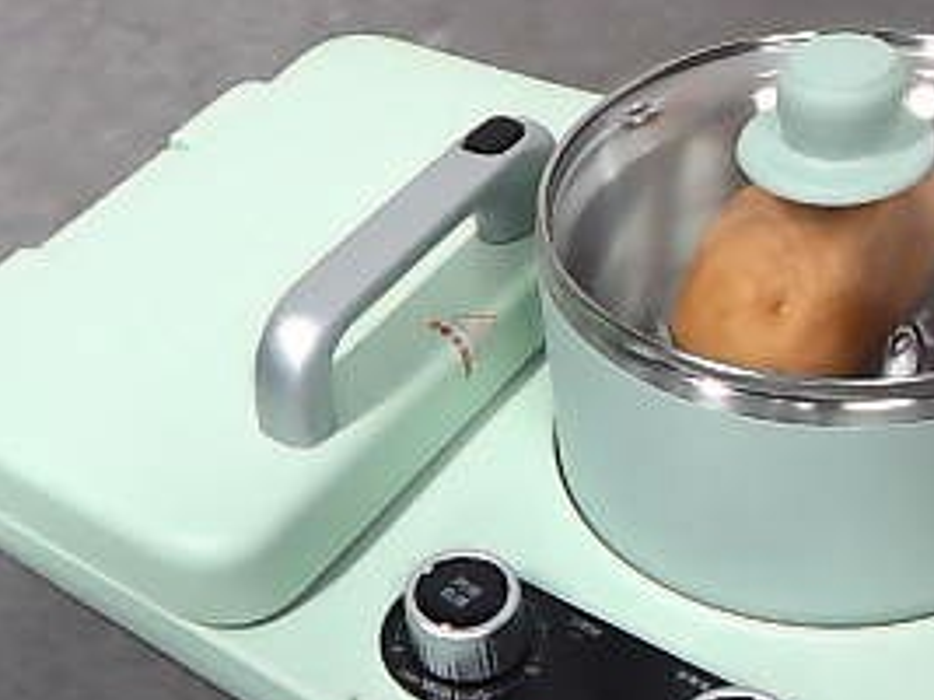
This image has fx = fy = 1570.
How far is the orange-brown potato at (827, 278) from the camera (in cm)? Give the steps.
Real size ~ 6.7 cm
Opposite edges: (683, 289), (931, 271)
Size in the image = sqrt((931 - 683)**2 + (289 - 271)**2) = 249 px
Distance from the camera = focal length * real size / size in the image = 1570 * 6.7 / 249 = 42.2 cm
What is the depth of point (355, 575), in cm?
47.3
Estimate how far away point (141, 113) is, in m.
0.786
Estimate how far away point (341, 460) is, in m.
0.467
